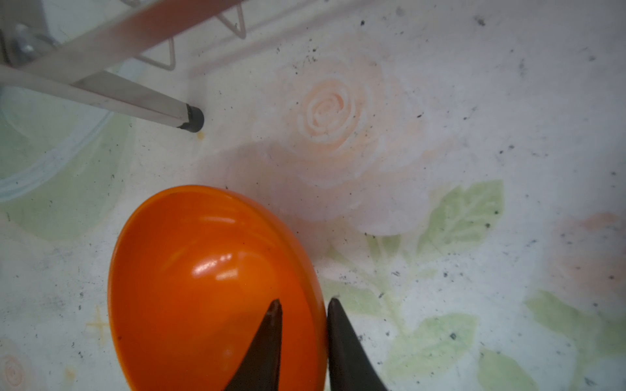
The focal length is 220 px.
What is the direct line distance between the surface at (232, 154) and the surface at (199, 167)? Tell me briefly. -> Close to 2.8 cm.
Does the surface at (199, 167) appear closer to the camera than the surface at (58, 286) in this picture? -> yes
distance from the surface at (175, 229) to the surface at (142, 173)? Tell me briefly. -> Straight line: 8.5 cm.
